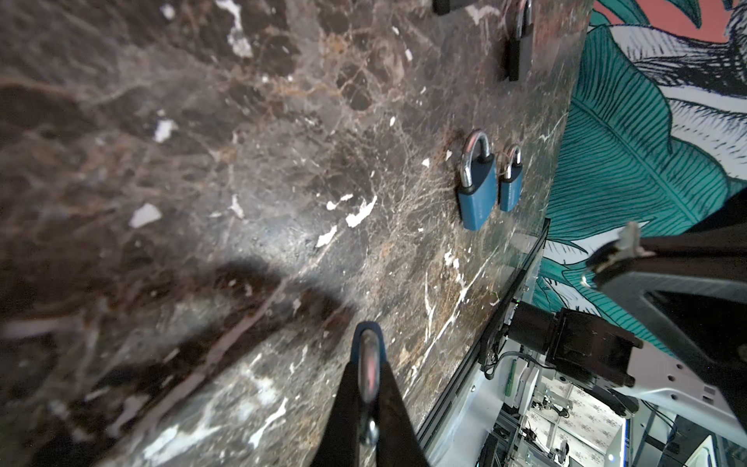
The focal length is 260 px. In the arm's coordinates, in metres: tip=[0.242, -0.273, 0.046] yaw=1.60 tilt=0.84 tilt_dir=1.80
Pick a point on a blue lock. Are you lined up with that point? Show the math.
Blue lock: at (512, 177)
Going straight down, the gripper lands at: (306, 331)
Gap right in the picture ~ 0.244 m
Gap up in the picture ~ 0.037 m
Picture right, in the arm's axes = (cos(yaw), sin(yaw)) = (cos(1.60), sin(1.60)) = (-0.029, 1.000)
Picture up, in the arm's axes = (-sin(yaw), cos(yaw)) = (-1.000, -0.029)
Move = gap right * picture right + gap up * picture up = 0.244 * (-0.029, 1.000) + 0.037 * (-1.000, -0.029) = (-0.044, 0.243) m
Goal = tip + move = (0.242, -0.273) + (-0.044, 0.243) = (0.198, -0.030) m
Distance to move = sqrt((-0.044)**2 + 0.243**2) = 0.247 m
Lined up (within 0.02 m)? 0.247 >= 0.02, so no
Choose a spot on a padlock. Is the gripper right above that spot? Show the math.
Padlock: at (478, 190)
Going straight down, the gripper lands at: (306, 331)
Gap right in the picture ~ 0.140 m
Gap up in the picture ~ 0.040 m
Picture right, in the arm's axes = (cos(yaw), sin(yaw)) = (cos(1.60), sin(1.60)) = (-0.029, 1.000)
Picture up, in the arm's axes = (-sin(yaw), cos(yaw)) = (-1.000, -0.029)
Move = gap right * picture right + gap up * picture up = 0.140 * (-0.029, 1.000) + 0.040 * (-1.000, -0.029) = (-0.044, 0.139) m
Goal = tip + move = (0.242, -0.273) + (-0.044, 0.139) = (0.198, -0.134) m
Distance to move = sqrt((-0.044)**2 + 0.139**2) = 0.146 m
Lined up (within 0.02 m)? 0.146 >= 0.02, so no
